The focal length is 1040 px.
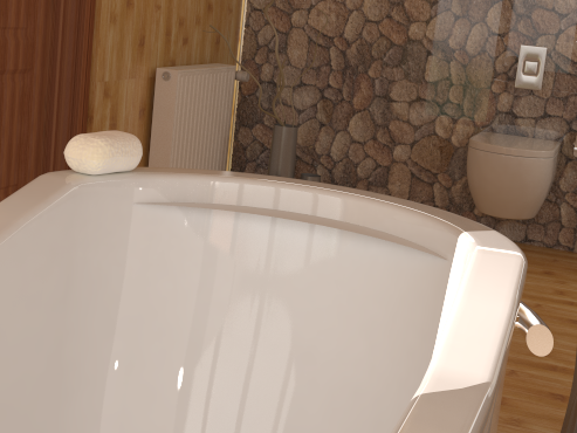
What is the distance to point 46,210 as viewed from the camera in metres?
1.75

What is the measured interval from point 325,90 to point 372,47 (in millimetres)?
319

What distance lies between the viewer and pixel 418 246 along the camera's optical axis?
6.08 feet

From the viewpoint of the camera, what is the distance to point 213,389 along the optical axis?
6.65 ft

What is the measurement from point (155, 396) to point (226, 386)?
0.14m

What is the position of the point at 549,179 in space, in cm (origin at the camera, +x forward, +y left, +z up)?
(458, -113, 16)

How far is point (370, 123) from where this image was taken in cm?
515

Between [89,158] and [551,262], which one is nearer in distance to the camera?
[89,158]

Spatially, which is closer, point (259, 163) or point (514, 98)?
point (514, 98)

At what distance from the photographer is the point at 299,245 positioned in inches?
79.5

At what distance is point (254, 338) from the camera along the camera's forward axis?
204 cm

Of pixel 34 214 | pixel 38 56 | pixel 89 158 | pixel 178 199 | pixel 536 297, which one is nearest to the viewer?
pixel 34 214

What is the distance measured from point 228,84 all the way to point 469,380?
12.2ft

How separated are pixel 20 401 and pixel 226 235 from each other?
52 centimetres

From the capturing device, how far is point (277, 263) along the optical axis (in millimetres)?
2029

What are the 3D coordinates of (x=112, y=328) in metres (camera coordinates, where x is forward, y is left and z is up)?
(1.95, 0.33, -0.21)

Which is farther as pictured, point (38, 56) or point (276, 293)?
point (38, 56)

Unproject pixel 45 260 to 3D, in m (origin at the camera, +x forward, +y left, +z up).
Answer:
(1.76, 0.42, -0.08)

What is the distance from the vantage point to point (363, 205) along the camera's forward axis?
1963 millimetres

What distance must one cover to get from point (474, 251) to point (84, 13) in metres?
2.56

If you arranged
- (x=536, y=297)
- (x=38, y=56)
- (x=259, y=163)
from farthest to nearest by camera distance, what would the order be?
(x=259, y=163), (x=536, y=297), (x=38, y=56)

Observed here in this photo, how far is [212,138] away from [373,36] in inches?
37.7

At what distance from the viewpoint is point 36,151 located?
3896mm
